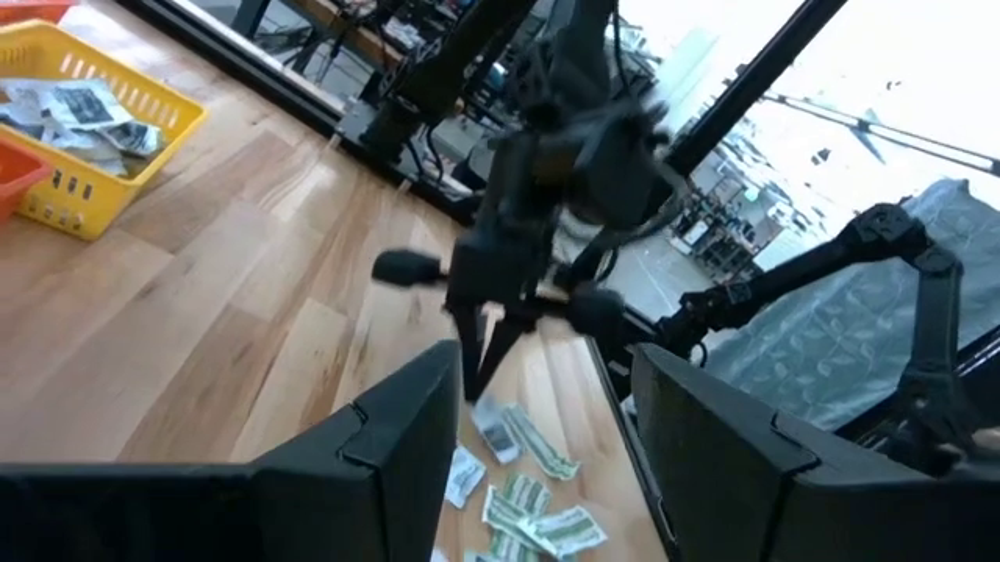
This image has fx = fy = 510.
Prompt: To center the gripper on the red basket near column 25, row 170, go left or right?
Response: left

Prompt: wrist camera vertical offset from the gripper's centerline to the yellow basket near column 78, row 200
Give it in mm. Leave out the unit. Use signs: + is up.
Response: 4

Prompt: Where does the yellow basket near column 78, row 200 sit, left or right, with respect to the gripper?
Response: left

Prompt: how far ahead along the gripper direction is the yellow basket near column 78, row 200
Give it in mm. Leave out the unit.
Response: 188

